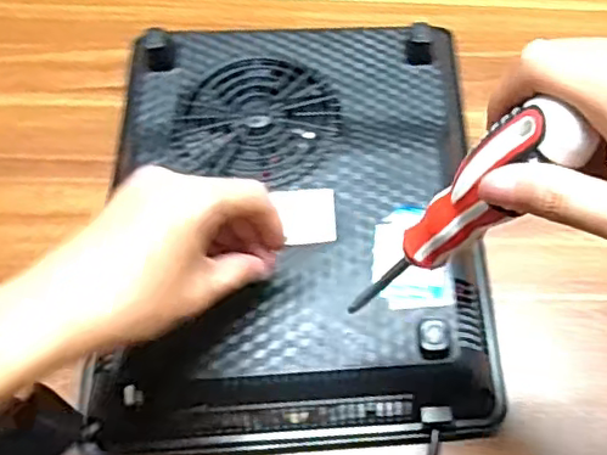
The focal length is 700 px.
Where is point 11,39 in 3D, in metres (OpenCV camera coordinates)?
(-0.250, -0.165, 0.649)

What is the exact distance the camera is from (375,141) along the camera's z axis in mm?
509

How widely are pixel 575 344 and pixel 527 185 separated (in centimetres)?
28.6

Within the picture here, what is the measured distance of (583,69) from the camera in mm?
226

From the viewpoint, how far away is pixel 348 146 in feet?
1.657

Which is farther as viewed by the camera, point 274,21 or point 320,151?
point 274,21

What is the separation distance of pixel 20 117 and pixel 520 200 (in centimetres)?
49.6

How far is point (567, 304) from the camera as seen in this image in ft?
1.602

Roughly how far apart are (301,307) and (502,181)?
234 millimetres

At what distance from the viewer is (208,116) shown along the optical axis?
1.740 ft

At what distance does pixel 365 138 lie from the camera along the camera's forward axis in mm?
512

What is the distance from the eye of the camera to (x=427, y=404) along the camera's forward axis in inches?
17.11

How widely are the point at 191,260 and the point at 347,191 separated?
0.162 meters

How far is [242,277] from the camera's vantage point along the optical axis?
0.398 m

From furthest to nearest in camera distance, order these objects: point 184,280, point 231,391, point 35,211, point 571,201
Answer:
point 35,211 > point 231,391 > point 184,280 > point 571,201

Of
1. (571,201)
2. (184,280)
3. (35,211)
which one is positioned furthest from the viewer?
(35,211)

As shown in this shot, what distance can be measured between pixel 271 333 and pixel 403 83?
22.7cm

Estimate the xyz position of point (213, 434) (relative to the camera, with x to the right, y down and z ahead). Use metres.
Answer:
(-0.056, 0.134, 0.471)

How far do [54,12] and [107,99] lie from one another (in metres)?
0.112

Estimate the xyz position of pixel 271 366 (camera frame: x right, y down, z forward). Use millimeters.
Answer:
(-18, 85, 439)

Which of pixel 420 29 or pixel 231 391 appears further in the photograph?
pixel 420 29

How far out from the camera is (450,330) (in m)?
0.427
